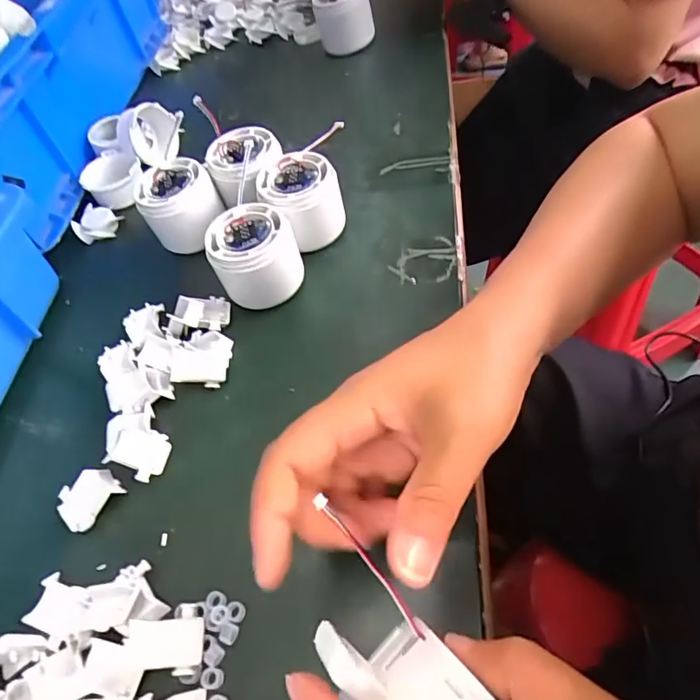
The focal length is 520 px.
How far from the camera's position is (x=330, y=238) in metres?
0.39

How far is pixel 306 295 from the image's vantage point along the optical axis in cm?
37.0

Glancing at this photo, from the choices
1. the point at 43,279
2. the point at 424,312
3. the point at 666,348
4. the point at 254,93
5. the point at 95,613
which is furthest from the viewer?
the point at 666,348

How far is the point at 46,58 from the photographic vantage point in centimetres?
43.4

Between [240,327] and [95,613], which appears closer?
[95,613]

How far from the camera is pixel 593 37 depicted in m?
0.72

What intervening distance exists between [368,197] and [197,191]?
0.429ft

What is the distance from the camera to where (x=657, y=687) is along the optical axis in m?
0.29

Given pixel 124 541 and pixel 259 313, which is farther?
pixel 259 313

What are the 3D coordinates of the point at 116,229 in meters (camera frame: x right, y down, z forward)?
(-0.201, -0.104, 0.446)

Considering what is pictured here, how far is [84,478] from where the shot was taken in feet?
0.99

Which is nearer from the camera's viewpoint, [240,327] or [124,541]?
[124,541]

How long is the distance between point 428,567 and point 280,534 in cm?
5.8

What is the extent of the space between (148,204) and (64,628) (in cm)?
27.2

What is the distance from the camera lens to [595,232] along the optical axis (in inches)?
11.44

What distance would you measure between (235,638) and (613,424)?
0.35 metres

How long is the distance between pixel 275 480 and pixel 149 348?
7.47 inches

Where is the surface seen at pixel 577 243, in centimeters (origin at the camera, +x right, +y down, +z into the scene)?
(12.5, -5.9, 28.6)

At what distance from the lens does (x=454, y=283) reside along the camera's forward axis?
35.0 cm

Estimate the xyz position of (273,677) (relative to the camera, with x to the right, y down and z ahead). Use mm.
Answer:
(-35, 151, 240)

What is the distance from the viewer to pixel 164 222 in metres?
0.38

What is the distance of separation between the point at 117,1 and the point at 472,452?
0.60 metres

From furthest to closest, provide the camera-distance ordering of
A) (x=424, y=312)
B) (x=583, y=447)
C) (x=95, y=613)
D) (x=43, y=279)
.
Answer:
(x=583, y=447) → (x=43, y=279) → (x=424, y=312) → (x=95, y=613)
